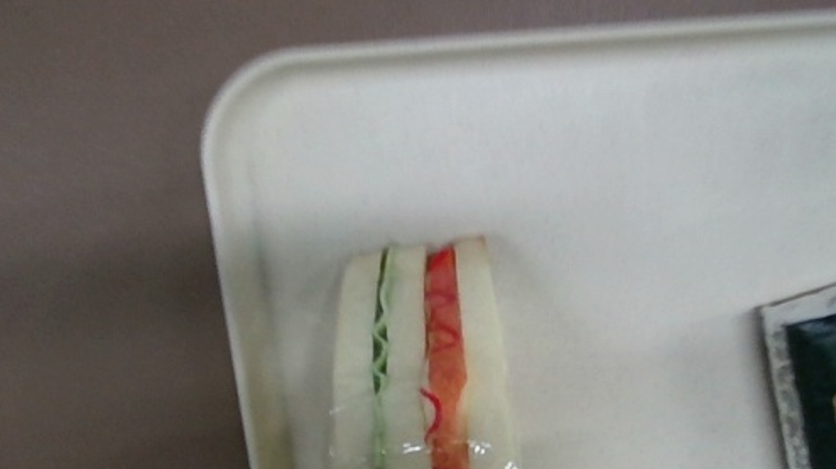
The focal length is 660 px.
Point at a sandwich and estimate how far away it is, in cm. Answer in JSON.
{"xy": [419, 427], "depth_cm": 17.4}
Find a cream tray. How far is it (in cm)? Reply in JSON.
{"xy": [630, 156], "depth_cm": 22.9}
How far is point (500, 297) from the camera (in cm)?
23.3
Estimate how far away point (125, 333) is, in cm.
22.5
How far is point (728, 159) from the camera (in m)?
0.232
